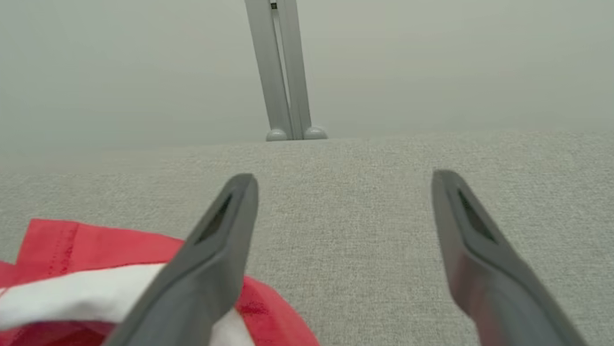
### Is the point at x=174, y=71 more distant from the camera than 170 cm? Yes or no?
No

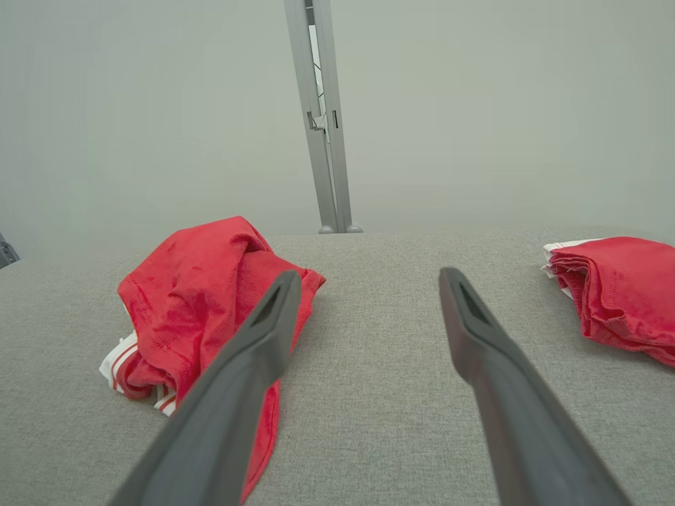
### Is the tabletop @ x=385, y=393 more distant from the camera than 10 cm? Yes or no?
Yes

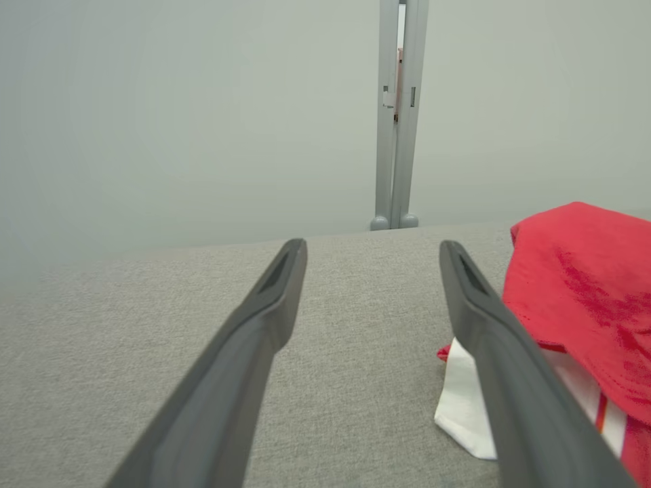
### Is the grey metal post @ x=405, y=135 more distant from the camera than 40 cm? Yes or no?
Yes

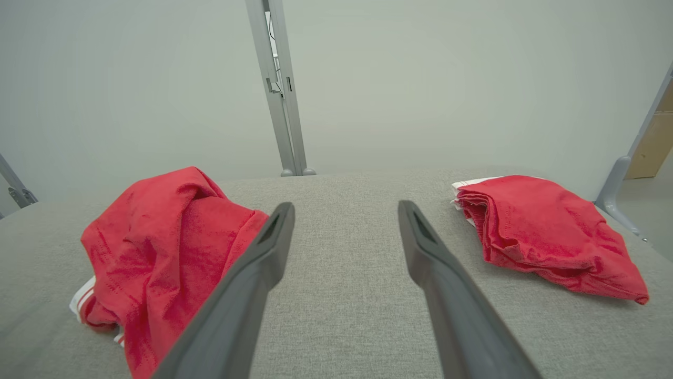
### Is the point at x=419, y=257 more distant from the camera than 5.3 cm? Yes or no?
Yes

